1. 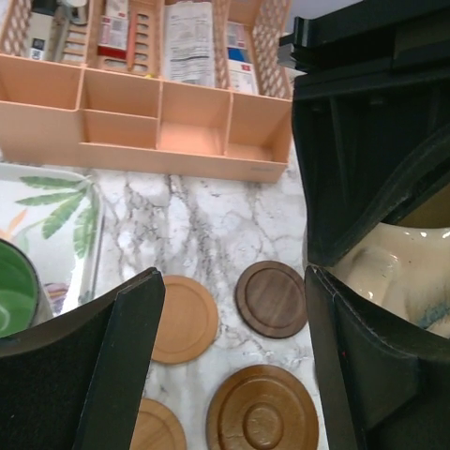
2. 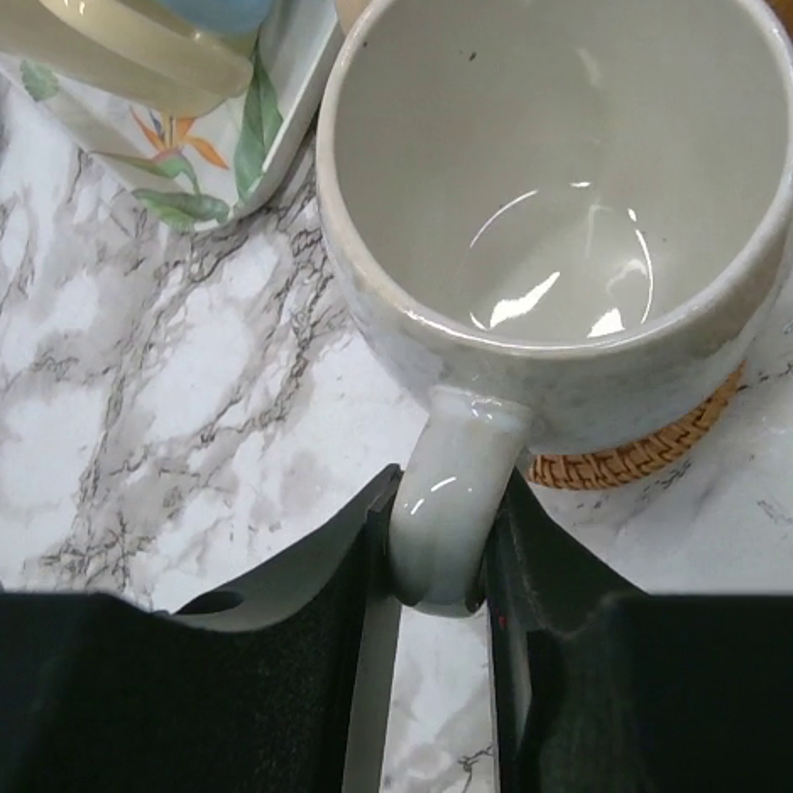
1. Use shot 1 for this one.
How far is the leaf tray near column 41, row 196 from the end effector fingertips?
The gap from the gripper tips to the leaf tray near column 41, row 196 is around 32.6 cm.
